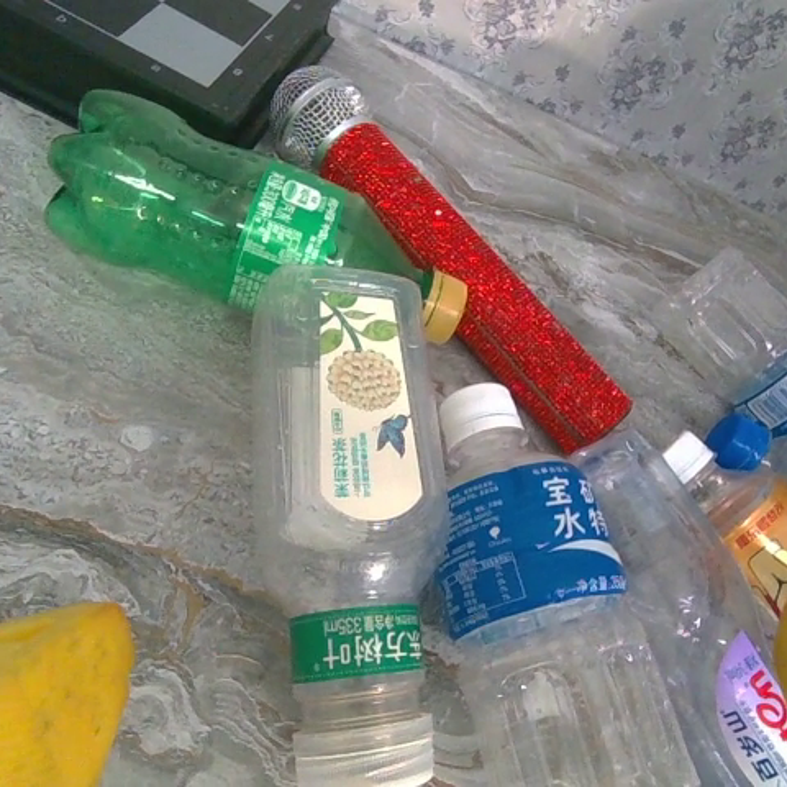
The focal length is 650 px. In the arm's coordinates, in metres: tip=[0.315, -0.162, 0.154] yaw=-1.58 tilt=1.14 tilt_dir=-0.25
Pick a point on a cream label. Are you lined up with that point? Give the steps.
Cream label: at (363, 418)
Spot straight below the gripper: (247, 752)
Error right in the image ≈ 0.007 m
Error up in the image ≈ 0.085 m
Image right, in the arm's axes = (cos(yaw), sin(yaw)) = (cos(-1.58), sin(-1.58)) = (-0.009, -1.000)
Image up, in the arm's axes = (-sin(yaw), cos(yaw)) = (1.000, -0.009)
Move = error right · image right + error up · image up = 0.007 · (-0.009, -1.000) + 0.085 · (1.000, -0.009) = (0.085, -0.008) m
New position = tip + move = (0.315, -0.162) + (0.085, -0.008) = (0.400, -0.170) m
Distance to move = √(0.085² + (-0.008)²) = 0.085 m
Lined up (within 0.02 m)? 0.085 ≥ 0.02, so no
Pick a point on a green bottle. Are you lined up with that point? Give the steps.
Green bottle: at (205, 215)
Spot straight below the gripper: (247, 752)
Error right in the image ≈ -0.055 m
Error up in the image ≈ 0.157 m
Image right, in the arm's axes = (cos(yaw), sin(yaw)) = (cos(-1.58), sin(-1.58)) = (-0.009, -1.000)
Image up, in the arm's axes = (-sin(yaw), cos(yaw)) = (1.000, -0.009)
Move = error right · image right + error up · image up = -0.055 · (-0.009, -1.000) + 0.157 · (1.000, -0.009) = (0.157, 0.054) m
New position = tip + move = (0.315, -0.162) + (0.157, 0.054) = (0.472, -0.108) m
Distance to move = √(0.157² + 0.054²) = 0.166 m
Lined up (within 0.02 m)? 0.166 ≥ 0.02, so no
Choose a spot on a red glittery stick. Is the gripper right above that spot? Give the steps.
Red glittery stick: at (482, 295)
Spot straight below the gripper: (247, 752)
Error right in the image ≈ 0.064 m
Error up in the image ≈ 0.183 m
Image right, in the arm's axes = (cos(yaw), sin(yaw)) = (cos(-1.58), sin(-1.58)) = (-0.009, -1.000)
Image up, in the arm's axes = (-sin(yaw), cos(yaw)) = (1.000, -0.009)
Move = error right · image right + error up · image up = 0.064 · (-0.009, -1.000) + 0.183 · (1.000, -0.009) = (0.182, -0.066) m
New position = tip + move = (0.315, -0.162) + (0.182, -0.066) = (0.497, -0.228) m
Distance to move = √(0.182² + (-0.066)²) = 0.194 m
Lined up (within 0.02 m)? 0.194 ≥ 0.02, so no
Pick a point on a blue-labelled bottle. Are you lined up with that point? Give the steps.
Blue-labelled bottle: at (540, 559)
Spot straight below the gripper: (247, 752)
Error right in the image ≈ 0.069 m
Error up in the image ≈ 0.051 m
Image right, in the arm's axes = (cos(yaw), sin(yaw)) = (cos(-1.58), sin(-1.58)) = (-0.009, -1.000)
Image up, in the arm's axes = (-sin(yaw), cos(yaw)) = (1.000, -0.009)
Move = error right · image right + error up · image up = 0.069 · (-0.009, -1.000) + 0.051 · (1.000, -0.009) = (0.050, -0.069) m
New position = tip + move = (0.315, -0.162) + (0.050, -0.069) = (0.365, -0.231) m
Distance to move = √(0.050² + (-0.069)²) = 0.085 m
Lined up (within 0.02 m)? 0.085 ≥ 0.02, so no
